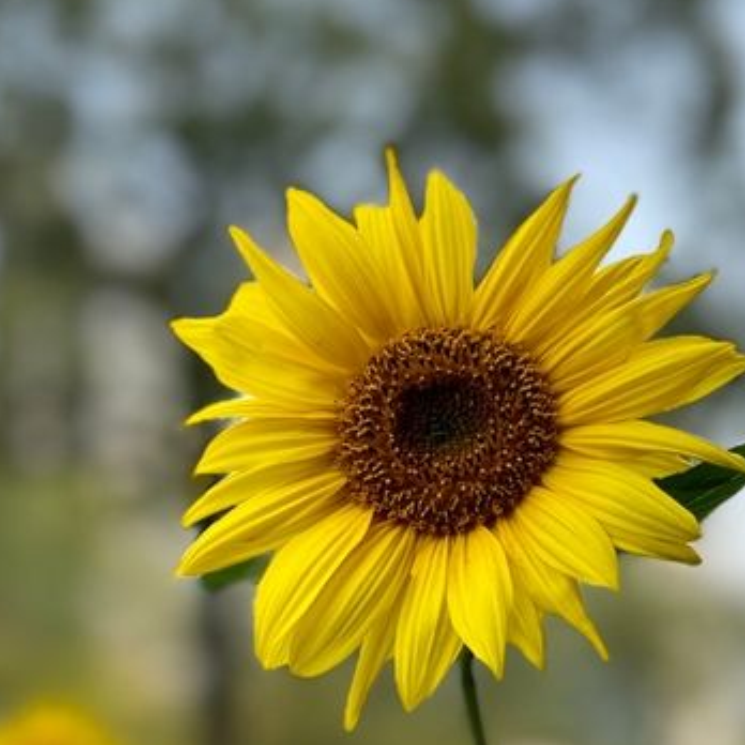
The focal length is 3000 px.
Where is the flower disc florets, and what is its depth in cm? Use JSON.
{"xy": [446, 431], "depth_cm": 62.3}
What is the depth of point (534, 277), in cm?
62.0
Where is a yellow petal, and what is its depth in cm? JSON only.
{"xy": [654, 379], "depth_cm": 61.3}
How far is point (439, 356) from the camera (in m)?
0.628
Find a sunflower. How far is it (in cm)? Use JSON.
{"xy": [444, 433], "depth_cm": 62.4}
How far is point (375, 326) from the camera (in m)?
0.631
